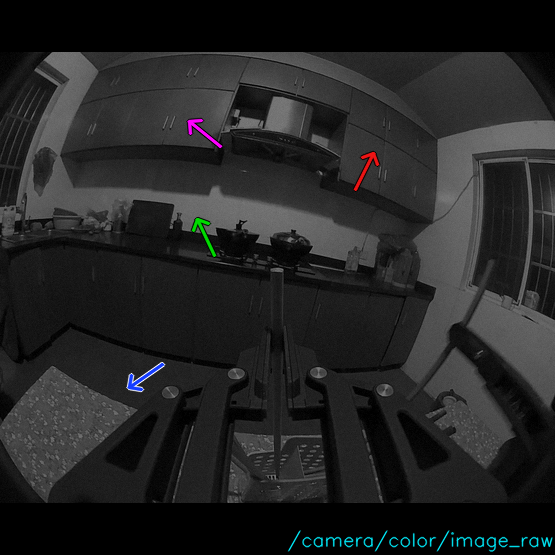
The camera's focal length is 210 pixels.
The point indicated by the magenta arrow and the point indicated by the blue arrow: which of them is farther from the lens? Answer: The point indicated by the magenta arrow.
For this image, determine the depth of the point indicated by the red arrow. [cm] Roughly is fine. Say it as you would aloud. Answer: One hundred forty-one centimetres.
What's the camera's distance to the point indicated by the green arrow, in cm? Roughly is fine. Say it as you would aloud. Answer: One hundred sixty-six centimetres.
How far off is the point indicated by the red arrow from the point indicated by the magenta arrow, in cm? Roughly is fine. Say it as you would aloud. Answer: One hundred forty-four centimetres.
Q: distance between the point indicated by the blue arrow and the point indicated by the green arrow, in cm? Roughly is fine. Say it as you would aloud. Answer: One hundred thirty-seven centimetres.
